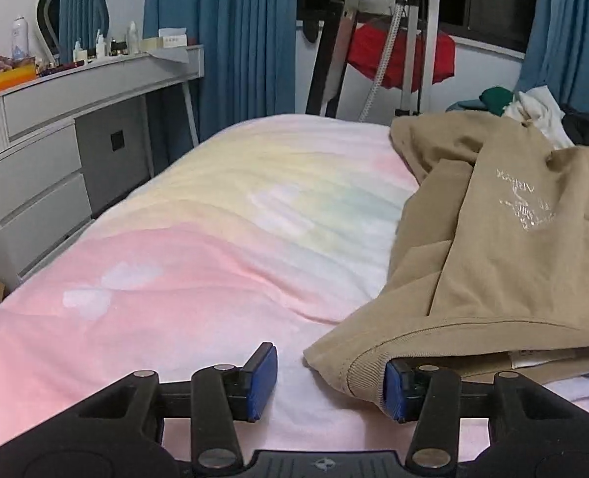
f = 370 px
Which is the closer of the two, the surface at [79, 219] or the surface at [55, 145]?
surface at [55, 145]
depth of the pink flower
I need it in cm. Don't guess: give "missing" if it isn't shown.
missing
How far off is the grey dressing table located at [38, 158] from whoever took this picture? I need it in cm. Don't guess: give "missing" if it isn't shown.
84.8
If I'm looking through this camera, how far away is the surface at [322, 77]? I need it in cm.
103.2
Depth to the metal stand, please. I need it in cm. Don't guess: give "missing" if it isn't shown.
107.2
